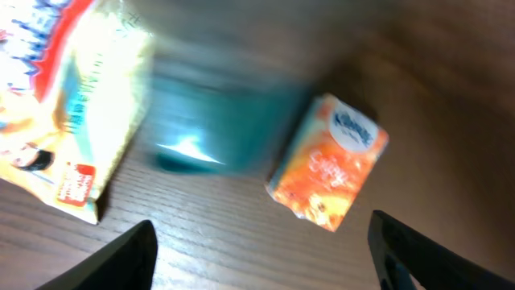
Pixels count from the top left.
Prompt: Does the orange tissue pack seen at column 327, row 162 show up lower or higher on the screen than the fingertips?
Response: higher

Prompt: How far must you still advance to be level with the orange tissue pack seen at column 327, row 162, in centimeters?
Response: 7.5

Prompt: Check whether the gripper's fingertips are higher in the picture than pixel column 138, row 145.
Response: no

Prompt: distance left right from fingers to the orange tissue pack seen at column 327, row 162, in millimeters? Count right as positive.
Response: 46

